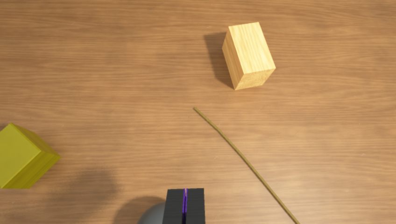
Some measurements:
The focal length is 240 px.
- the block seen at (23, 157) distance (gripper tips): 16.1 cm
